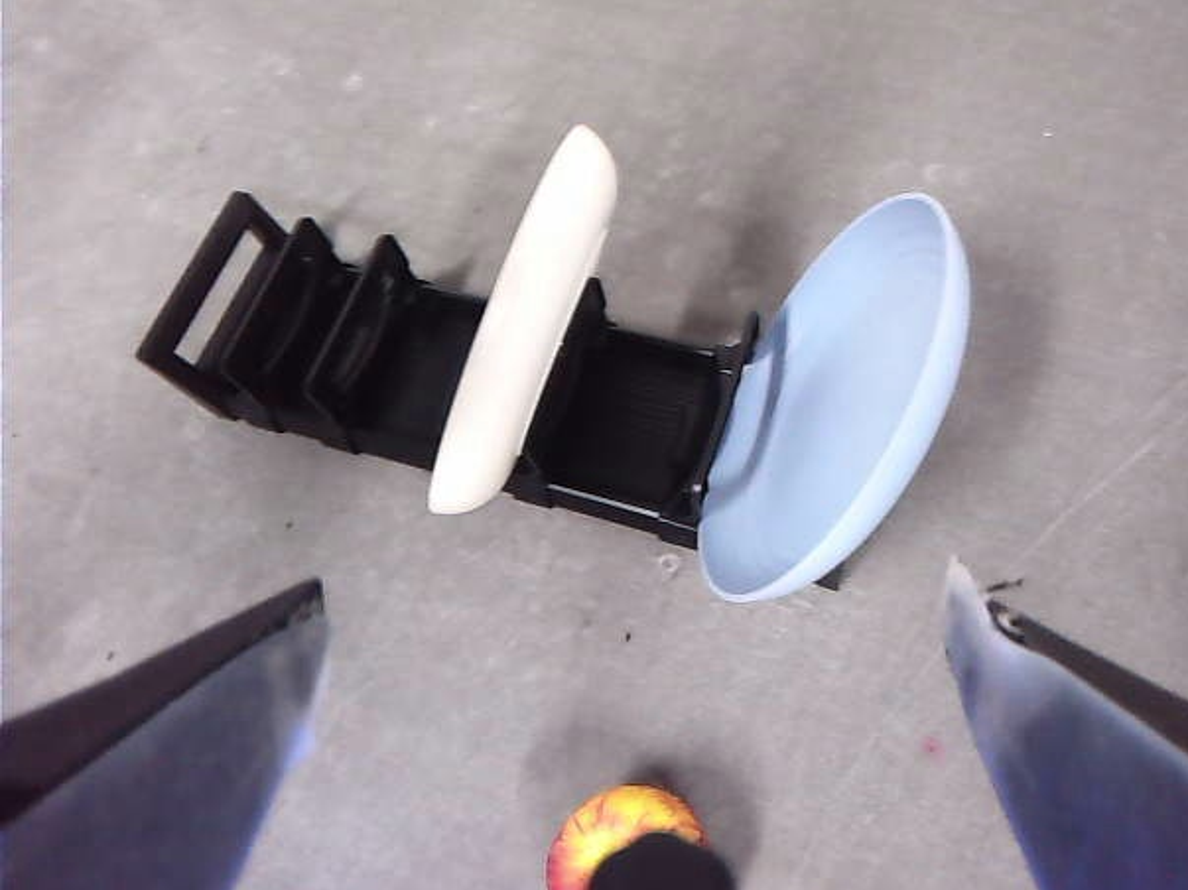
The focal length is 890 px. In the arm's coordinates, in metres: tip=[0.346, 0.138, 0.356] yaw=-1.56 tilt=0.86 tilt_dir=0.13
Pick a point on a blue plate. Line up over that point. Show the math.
Blue plate: at (838, 400)
Where the gripper would land: (728, 806)
Gap right in the picture ≈ 0.062 m
Gap up in the picture ≈ 0.175 m
Picture right, in the arm's axes = (cos(yaw), sin(yaw)) = (cos(-1.56), sin(-1.56)) = (0.011, -1.000)
Picture up, in the arm's axes = (-sin(yaw), cos(yaw)) = (1.000, 0.011)
Move = gap right * picture right + gap up * picture up = 0.062 * (0.011, -1.000) + 0.175 * (1.000, 0.011) = (0.176, -0.060) m
New position = tip + move = (0.346, 0.138) + (0.176, -0.060) = (0.522, 0.078) m
Distance to move = sqrt(0.176^2 + (-0.060)^2) = 0.186 m
Lined up to begin with (within 0.02 m)? 0.186 >= 0.02, so no
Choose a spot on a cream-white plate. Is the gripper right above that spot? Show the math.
Cream-white plate: at (528, 319)
Where the gripper would land: (728, 806)
Gap right in the picture ≈ -0.065 m
Gap up in the picture ≈ 0.160 m
Picture right, in the arm's axes = (cos(yaw), sin(yaw)) = (cos(-1.56), sin(-1.56)) = (0.011, -1.000)
Picture up, in the arm's axes = (-sin(yaw), cos(yaw)) = (1.000, 0.011)
Move = gap right * picture right + gap up * picture up = -0.065 * (0.011, -1.000) + 0.160 * (1.000, 0.011) = (0.159, 0.067) m
New position = tip + move = (0.346, 0.138) + (0.159, 0.067) = (0.505, 0.205) m
Distance to move = sqrt(0.159^2 + 0.067^2) = 0.173 m
Lined up (within 0.02 m)? 0.173 >= 0.02, so no
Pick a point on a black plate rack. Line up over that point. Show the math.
Black plate rack: at (337, 341)
Where the gripper would land: (728, 806)
Gap right in the picture ≈ -0.213 m
Gap up in the picture ≈ 0.239 m
Picture right, in the arm's axes = (cos(yaw), sin(yaw)) = (cos(-1.56), sin(-1.56)) = (0.011, -1.000)
Picture up, in the arm's axes = (-sin(yaw), cos(yaw)) = (1.000, 0.011)
Move = gap right * picture right + gap up * picture up = -0.213 * (0.011, -1.000) + 0.239 * (1.000, 0.011) = (0.237, 0.216) m
New position = tip + move = (0.346, 0.138) + (0.237, 0.216) = (0.583, 0.354) m
Distance to move = sqrt(0.237^2 + 0.216^2) = 0.321 m
Lined up to begin with (within 0.02 m)? 0.321 >= 0.02, so no
